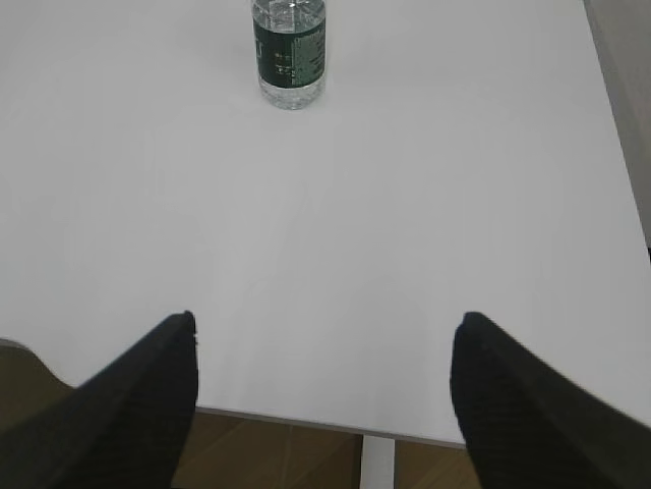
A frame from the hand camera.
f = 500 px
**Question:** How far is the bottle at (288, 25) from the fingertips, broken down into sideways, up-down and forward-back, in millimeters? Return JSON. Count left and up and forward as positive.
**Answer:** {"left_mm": 20, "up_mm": 54, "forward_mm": 314}

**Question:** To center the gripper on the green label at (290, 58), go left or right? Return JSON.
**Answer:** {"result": "left"}

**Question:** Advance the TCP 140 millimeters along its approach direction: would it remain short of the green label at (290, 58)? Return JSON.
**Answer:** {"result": true}

